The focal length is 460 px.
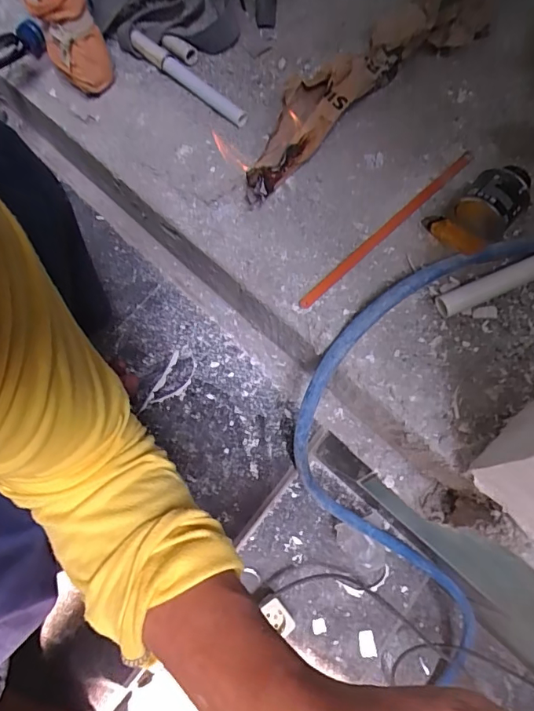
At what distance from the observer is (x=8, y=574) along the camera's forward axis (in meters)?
0.341

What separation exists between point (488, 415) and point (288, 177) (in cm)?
36.0

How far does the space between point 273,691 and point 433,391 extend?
353 millimetres

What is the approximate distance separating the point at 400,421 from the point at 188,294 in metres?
0.365

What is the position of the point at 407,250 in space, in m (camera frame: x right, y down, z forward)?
(0.168, -0.125, 0.550)

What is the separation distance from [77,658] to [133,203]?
23.16 inches

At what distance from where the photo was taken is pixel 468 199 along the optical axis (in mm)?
505

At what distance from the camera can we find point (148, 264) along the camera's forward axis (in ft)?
2.343

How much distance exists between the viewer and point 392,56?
22.84 inches

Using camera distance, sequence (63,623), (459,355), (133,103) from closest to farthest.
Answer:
(459,355) → (63,623) → (133,103)

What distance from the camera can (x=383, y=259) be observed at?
54.8cm

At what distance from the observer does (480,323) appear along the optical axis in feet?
1.676

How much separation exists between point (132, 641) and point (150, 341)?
455mm

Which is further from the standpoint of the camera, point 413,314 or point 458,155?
point 458,155

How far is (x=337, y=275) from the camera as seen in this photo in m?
0.542

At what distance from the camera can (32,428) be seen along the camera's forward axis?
25.5cm

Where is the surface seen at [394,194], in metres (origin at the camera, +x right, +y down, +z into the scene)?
(0.158, -0.200, 0.570)

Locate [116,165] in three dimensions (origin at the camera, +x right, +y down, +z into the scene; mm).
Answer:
(-199, -252, 609)

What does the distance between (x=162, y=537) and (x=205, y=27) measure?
76.2 cm

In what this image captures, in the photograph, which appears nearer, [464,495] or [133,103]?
[464,495]

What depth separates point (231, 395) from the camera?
0.645 m

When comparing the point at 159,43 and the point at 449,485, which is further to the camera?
the point at 159,43

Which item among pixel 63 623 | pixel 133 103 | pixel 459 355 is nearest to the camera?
pixel 459 355
